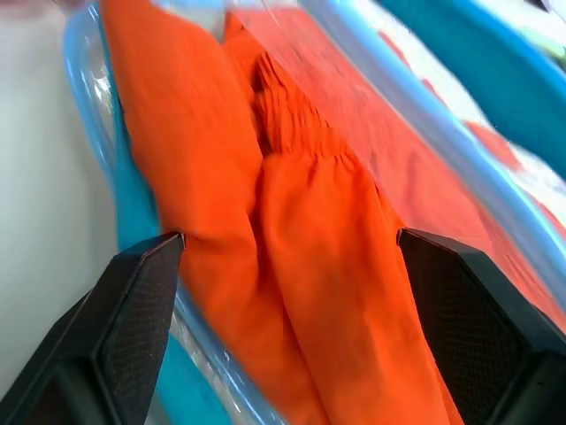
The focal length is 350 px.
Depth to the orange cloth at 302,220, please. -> I'd say 11.7 centimeters.
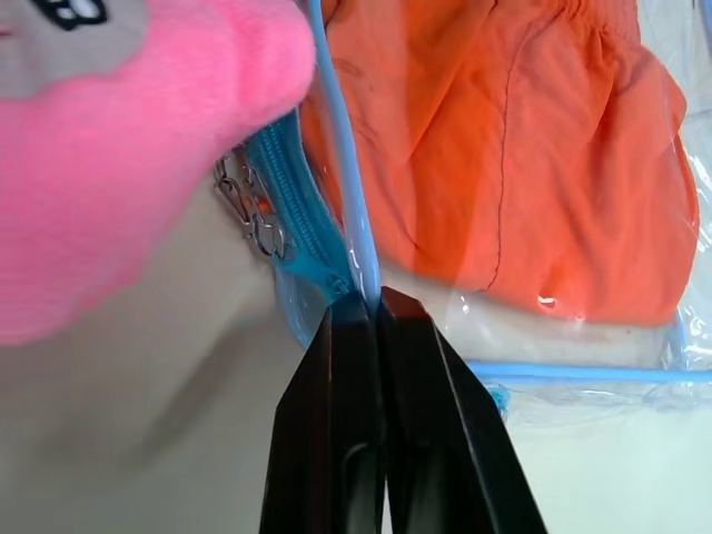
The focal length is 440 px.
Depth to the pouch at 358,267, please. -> I'd say 9.3 centimeters.
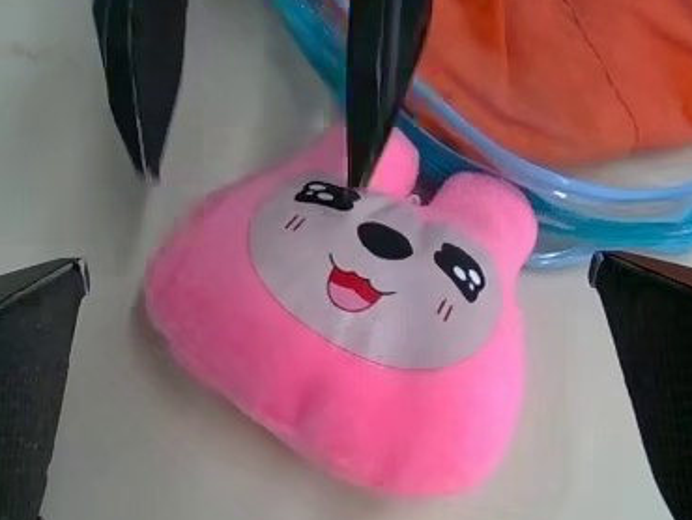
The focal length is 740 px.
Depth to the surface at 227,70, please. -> I'd say 26.1 centimeters.
